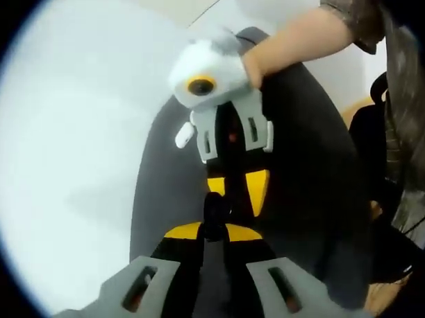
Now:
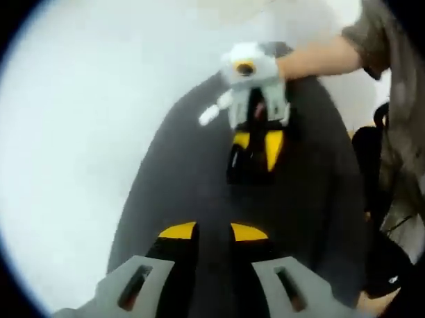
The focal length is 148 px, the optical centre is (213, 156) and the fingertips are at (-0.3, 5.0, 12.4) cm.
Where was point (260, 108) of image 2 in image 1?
[235, 127]
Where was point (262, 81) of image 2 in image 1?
[228, 95]
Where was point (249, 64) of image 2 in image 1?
[205, 78]
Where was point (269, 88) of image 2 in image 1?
[240, 101]
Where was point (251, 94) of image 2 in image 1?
[218, 113]
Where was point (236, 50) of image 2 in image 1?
[185, 62]
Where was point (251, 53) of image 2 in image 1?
[204, 61]
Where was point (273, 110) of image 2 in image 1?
[250, 133]
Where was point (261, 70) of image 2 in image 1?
[223, 82]
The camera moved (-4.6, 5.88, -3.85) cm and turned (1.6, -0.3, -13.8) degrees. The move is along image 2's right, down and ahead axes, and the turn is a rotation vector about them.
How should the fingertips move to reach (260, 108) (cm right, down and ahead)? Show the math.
Same point in image 1: (235, 127)
Lens distortion: too large to triangulate
Estimated depth: about 20.7 cm
Right of the camera: about 7.1 cm
Down from the camera: about -7.3 cm
From the fingertips = (right, down, depth) - fingertips = (7.1, -7.3, 20.7) - (-0.3, 5.0, 12.4) = (7.4, -12.3, 8.3) cm
Is that point where the fingertips would close? no
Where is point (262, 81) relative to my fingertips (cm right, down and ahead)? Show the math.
Same point in image 1: (228, 95)
Lens distortion: too large to triangulate
Estimated depth: about 19.0 cm
Right of the camera: about 7.2 cm
Down from the camera: about -11.2 cm
From the fingertips = (right, down, depth) - fingertips = (7.2, -11.2, 19.0) - (-0.3, 5.0, 12.4) = (7.5, -16.2, 6.6) cm
Is that point where the fingertips would close? no
